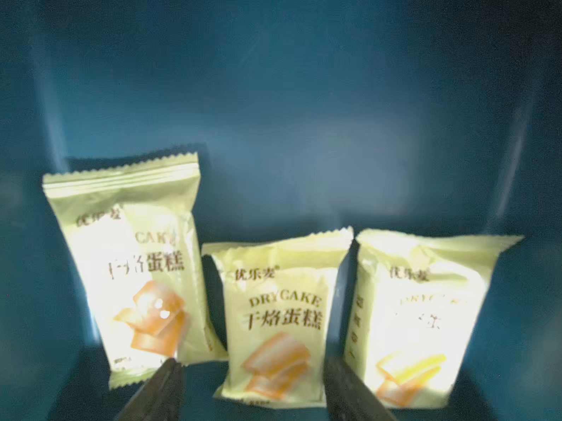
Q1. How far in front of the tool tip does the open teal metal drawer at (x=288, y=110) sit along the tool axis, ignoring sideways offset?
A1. About 49 millimeters, forward only.

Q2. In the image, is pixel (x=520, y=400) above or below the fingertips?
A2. In the image, pixel (x=520, y=400) is below the fingertips.

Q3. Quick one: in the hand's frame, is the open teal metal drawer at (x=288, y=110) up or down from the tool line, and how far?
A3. It's 81 millimeters up in the gripper's frame.

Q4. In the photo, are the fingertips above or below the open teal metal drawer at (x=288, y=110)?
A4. The fingertips appear below the open teal metal drawer at (x=288, y=110) in the photo.

